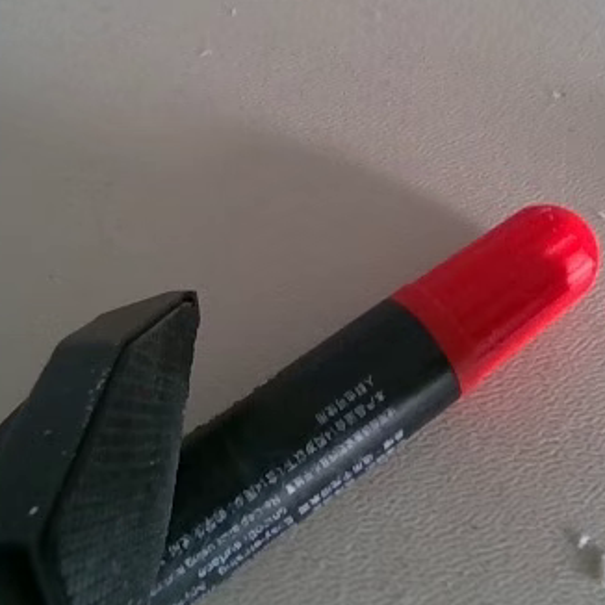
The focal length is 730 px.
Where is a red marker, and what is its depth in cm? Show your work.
Pixel: (257, 468)
Edge pixels: (309, 353), (387, 455)
Span in pixels = sqrt((387 - 309)^2 + (455 - 353)^2) = 128 px
Physical span: about 2.0 cm
Depth = focal length * physical span / span in pixels = 730 * 2.0 / 128 = 11.4 cm
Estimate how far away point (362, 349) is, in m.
0.115
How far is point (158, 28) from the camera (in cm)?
16.9
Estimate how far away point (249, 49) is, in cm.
16.5
